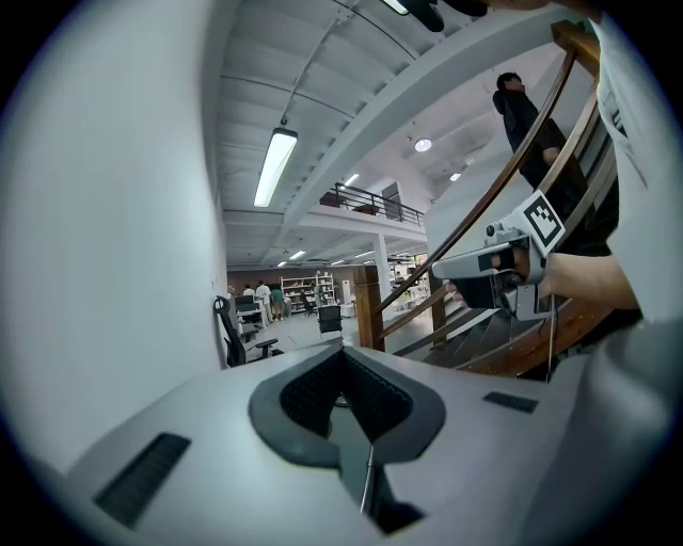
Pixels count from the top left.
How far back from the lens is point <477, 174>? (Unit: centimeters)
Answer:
161.0
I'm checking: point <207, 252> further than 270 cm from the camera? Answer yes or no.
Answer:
No
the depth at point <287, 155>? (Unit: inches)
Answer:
44.4
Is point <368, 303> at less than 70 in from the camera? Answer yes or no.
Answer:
Yes
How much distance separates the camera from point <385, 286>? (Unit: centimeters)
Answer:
426.3
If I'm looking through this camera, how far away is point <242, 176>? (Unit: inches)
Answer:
67.5
